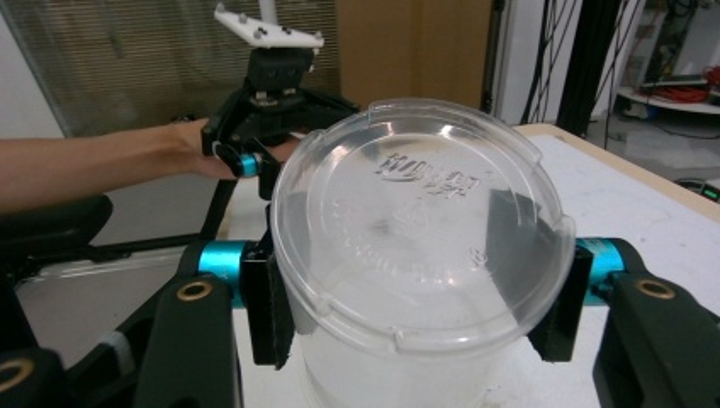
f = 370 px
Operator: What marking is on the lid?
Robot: The clear lid has raised, embossed lettering on it.
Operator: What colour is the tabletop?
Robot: White with a tan edge
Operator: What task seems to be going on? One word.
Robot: Grasping
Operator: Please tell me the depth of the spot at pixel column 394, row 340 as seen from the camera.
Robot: 6.6 cm
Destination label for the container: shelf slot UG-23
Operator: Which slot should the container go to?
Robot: The container should go to shelf slot UG-23.
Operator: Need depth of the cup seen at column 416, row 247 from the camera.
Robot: 7.7 cm
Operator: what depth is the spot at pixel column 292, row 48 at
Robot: 30.5 cm
